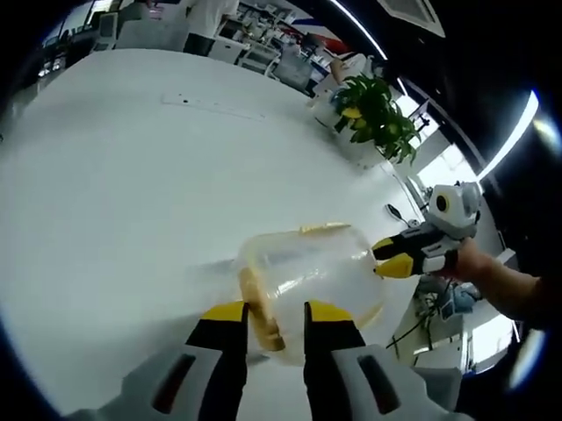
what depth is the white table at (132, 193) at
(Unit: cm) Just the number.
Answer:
16.1
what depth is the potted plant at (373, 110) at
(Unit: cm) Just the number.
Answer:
48.9
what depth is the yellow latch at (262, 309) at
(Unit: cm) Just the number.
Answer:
10.6
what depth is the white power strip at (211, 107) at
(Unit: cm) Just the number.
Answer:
33.8
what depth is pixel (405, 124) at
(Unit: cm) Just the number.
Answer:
45.7
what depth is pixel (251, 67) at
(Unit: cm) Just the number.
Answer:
211.6
